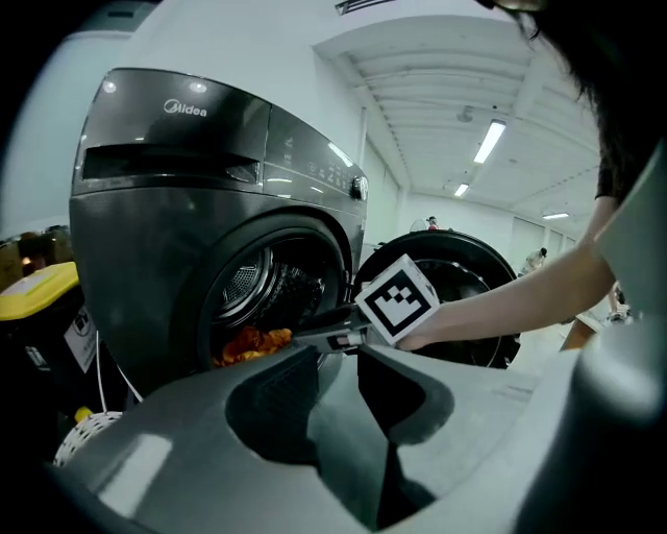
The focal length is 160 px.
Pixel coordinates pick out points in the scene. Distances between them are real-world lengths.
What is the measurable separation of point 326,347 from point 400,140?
12.088 ft

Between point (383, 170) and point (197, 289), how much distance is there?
148.93 inches

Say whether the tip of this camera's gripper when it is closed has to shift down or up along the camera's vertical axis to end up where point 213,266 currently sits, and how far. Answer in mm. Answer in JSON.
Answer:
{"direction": "up", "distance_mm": 56}

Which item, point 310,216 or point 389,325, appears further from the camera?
point 310,216

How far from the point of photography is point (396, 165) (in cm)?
329.7

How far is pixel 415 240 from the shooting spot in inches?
13.55

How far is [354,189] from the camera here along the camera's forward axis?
1.205 feet

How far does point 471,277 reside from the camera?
265 millimetres

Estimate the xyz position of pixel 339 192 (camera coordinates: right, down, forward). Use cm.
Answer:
(0.7, -16.2, 31.2)

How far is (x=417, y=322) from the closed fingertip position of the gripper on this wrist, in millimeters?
83

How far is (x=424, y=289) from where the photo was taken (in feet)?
0.473

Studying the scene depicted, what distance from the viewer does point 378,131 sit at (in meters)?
2.086

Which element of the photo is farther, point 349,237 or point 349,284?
point 349,284

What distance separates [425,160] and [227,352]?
4.452 meters

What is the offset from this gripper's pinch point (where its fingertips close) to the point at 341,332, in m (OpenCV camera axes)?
(-0.002, 0.023, 0.073)

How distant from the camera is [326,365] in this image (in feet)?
1.729

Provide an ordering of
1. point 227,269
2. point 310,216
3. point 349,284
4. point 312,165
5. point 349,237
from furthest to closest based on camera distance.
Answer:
point 349,284 → point 349,237 → point 310,216 → point 312,165 → point 227,269

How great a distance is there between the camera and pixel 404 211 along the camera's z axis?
4.883m

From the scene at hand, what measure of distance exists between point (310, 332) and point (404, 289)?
137 mm

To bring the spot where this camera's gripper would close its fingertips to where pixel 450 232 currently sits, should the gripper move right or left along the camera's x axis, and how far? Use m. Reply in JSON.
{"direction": "right", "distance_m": 0.245}

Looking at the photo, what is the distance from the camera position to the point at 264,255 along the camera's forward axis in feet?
2.299

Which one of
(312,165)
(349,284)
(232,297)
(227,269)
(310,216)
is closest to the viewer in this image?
(227,269)

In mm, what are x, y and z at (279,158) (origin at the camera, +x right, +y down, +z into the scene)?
(-75, -148, 177)

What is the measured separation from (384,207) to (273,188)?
3.862 metres

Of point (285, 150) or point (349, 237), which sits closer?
point (285, 150)

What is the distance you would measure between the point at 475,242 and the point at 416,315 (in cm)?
26.1

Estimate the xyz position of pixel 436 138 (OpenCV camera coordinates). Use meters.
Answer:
(1.780, -2.334, 2.023)
